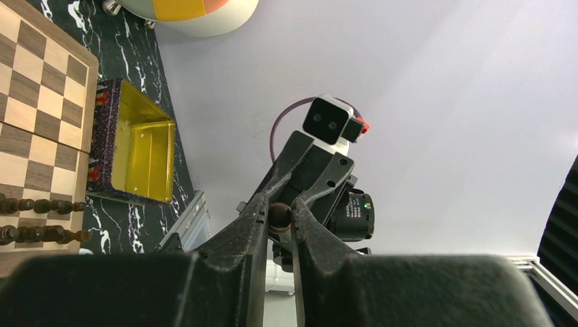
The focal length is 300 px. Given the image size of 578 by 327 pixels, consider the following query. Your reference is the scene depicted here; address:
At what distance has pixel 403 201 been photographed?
0.796 m

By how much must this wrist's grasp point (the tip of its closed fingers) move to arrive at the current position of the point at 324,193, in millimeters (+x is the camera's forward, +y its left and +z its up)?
(101, -37, -5)

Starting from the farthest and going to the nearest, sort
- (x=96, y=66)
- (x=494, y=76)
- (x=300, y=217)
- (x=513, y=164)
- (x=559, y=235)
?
1. (x=559, y=235)
2. (x=513, y=164)
3. (x=494, y=76)
4. (x=96, y=66)
5. (x=300, y=217)

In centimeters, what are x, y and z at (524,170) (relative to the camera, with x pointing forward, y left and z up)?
(74.4, -61.6, -1.1)

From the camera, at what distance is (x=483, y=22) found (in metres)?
0.616

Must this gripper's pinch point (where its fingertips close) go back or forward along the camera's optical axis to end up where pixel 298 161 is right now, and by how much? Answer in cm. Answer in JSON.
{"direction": "forward", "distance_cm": 12.2}

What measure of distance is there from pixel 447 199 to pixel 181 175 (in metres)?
0.696

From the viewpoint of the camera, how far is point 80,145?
1.224 feet

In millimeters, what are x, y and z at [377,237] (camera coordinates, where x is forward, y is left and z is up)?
(842, -270, -203)

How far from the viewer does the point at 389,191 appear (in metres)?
0.786

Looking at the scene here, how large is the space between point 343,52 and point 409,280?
69.5 centimetres

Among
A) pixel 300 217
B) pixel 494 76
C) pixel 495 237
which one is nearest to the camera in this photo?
pixel 300 217

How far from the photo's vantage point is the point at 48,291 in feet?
0.102

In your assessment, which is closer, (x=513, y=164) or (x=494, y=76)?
(x=494, y=76)

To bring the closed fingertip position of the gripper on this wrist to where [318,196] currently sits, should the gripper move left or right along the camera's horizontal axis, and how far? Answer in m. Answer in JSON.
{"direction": "right", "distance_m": 0.031}

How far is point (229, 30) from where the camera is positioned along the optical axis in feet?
1.941

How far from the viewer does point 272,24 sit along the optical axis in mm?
647

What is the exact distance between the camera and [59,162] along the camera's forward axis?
0.340 metres

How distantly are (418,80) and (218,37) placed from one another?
46.6 cm

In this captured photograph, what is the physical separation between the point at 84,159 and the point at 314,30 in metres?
0.514

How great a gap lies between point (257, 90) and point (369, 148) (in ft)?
1.029

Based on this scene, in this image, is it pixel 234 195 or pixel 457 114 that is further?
pixel 234 195

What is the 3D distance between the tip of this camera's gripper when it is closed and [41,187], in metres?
0.309

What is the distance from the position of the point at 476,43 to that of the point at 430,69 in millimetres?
104

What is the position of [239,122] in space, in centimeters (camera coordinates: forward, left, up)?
(73.8, 11.0, 10.9)

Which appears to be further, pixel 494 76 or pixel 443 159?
pixel 443 159

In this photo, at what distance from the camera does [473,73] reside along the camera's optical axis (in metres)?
0.658
